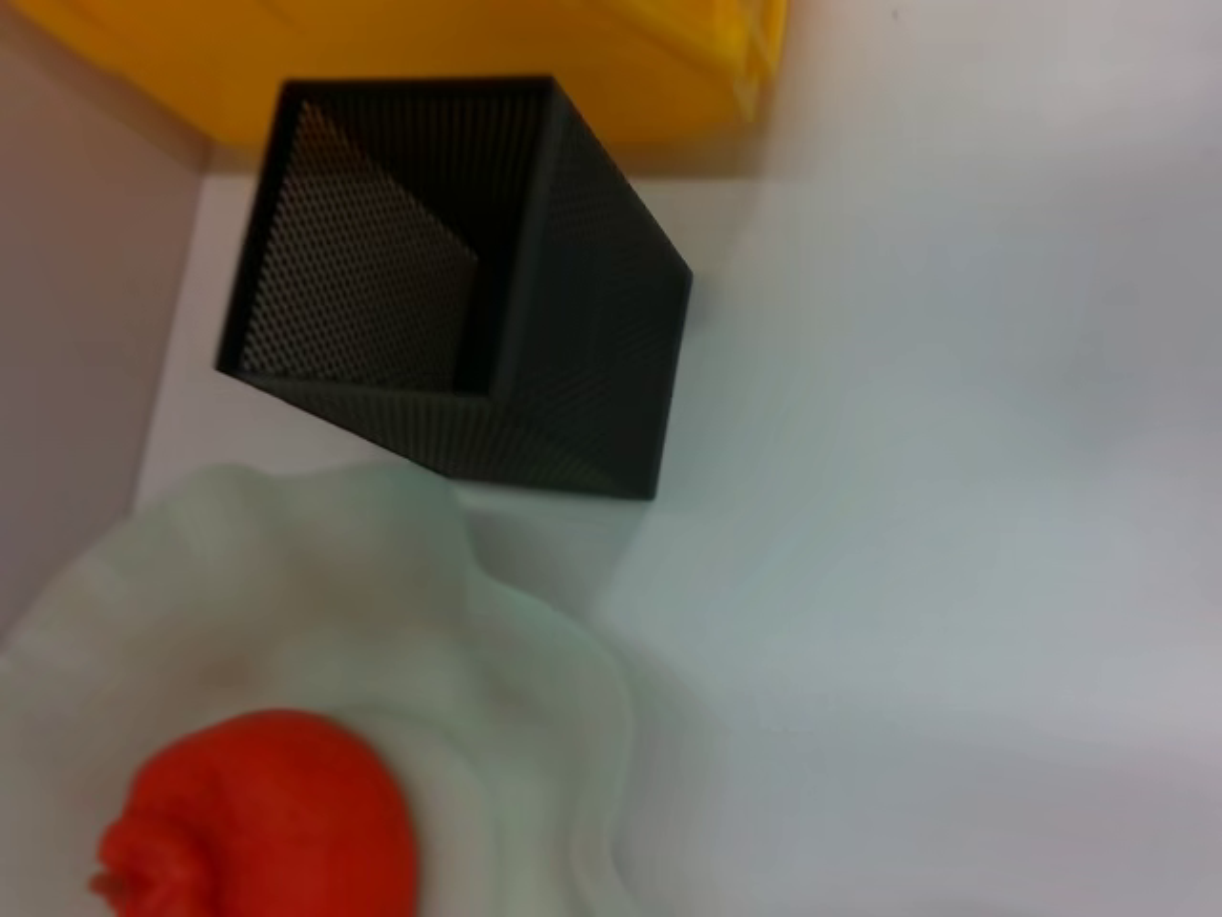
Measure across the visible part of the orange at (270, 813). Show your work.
True size: about 7.5 cm
Endpoints: (123, 813), (411, 813)
Size in the image = 411 - 123 = 288 px
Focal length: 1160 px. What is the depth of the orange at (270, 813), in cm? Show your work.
Depth = focal length * true size / size in the image = 1160 * 7.5 / 288 = 30.2 cm
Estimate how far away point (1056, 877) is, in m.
0.278
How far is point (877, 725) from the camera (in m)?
0.300
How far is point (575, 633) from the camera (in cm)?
28.9
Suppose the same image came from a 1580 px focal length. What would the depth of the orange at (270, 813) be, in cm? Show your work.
Depth = focal length * true size / size in the image = 1580 * 7.5 / 288 = 41.1 cm
